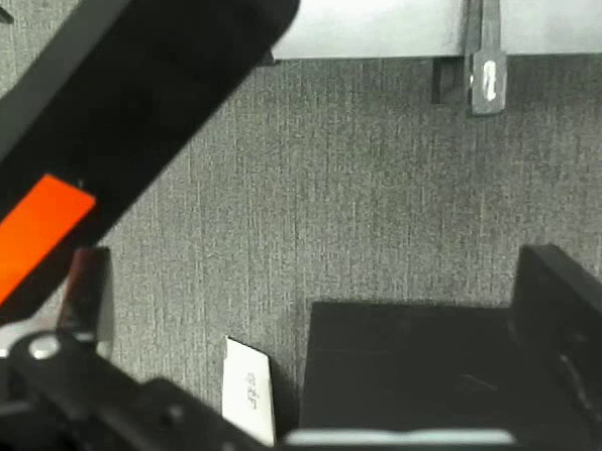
The orange sticker @ column 21, row 241: more than 23 cm from the lens or not?
A) Yes B) No
B
Determine the distance from the orange sticker @ column 21, row 241 to the surface at column 539, row 263.
A) 3.3 cm B) 11.3 cm C) 6.1 cm
B
Hey, which is nearer the camera, the surface at column 267, row 257 or the surface at column 559, row 301?
A) the surface at column 559, row 301 B) the surface at column 267, row 257
A
Tell me how far into the scene the surface at column 557, row 405 sits, measured from the camera.
A) 67.8 cm B) 98.6 cm C) 143.4 cm
B
How far does the surface at column 213, row 247 lie from the point of view of this shot?
A) 77.0 cm B) 129.9 cm C) 219.0 cm
B
dist the surface at column 557, row 405 to the surface at column 102, row 287?
A) 94.4 cm B) 172.8 cm
A
90 cm: is the surface at column 195, row 364 farther than that from the camera?
A) No B) Yes
B
Which one is less deep in the scene, the surface at column 102, row 287 or the surface at column 539, row 263?
A) the surface at column 102, row 287 B) the surface at column 539, row 263
A
